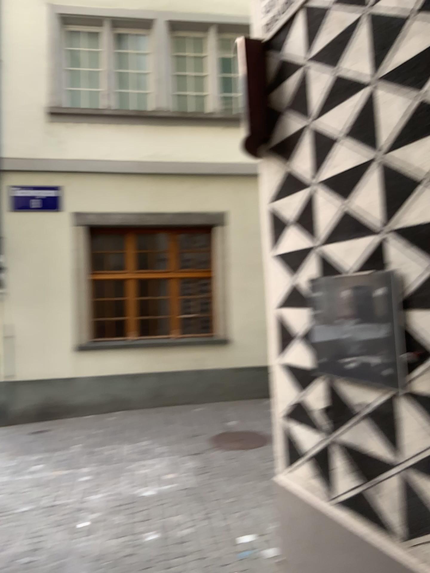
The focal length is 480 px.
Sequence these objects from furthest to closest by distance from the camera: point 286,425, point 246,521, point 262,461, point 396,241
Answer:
point 262,461 → point 246,521 → point 286,425 → point 396,241

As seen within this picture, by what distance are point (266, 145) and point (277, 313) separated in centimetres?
83

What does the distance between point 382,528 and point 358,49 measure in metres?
1.71

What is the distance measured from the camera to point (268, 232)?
235 centimetres

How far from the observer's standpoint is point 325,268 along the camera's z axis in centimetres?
197

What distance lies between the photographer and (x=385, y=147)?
1.62 metres

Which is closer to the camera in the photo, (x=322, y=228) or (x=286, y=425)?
(x=322, y=228)

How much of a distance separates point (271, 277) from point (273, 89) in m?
0.91

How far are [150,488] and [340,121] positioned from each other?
3658 mm

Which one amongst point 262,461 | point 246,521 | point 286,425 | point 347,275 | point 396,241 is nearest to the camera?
point 396,241

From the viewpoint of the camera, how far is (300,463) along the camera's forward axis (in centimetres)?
218

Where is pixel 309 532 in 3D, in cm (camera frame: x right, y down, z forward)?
(40, 106, 206)

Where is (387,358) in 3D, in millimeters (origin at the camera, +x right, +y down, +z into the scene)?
(580, 248, 1631)

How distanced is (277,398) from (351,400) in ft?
1.71

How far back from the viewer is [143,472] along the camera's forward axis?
4.76 meters

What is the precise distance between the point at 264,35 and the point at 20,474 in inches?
180

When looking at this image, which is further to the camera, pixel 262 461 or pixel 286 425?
pixel 262 461

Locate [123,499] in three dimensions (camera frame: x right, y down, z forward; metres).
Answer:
(-0.79, 1.83, 4.12)

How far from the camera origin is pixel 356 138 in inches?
69.4

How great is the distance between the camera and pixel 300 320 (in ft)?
7.00

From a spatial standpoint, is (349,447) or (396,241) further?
(349,447)

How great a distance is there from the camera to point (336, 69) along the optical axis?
186cm

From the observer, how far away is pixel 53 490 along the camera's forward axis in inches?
173
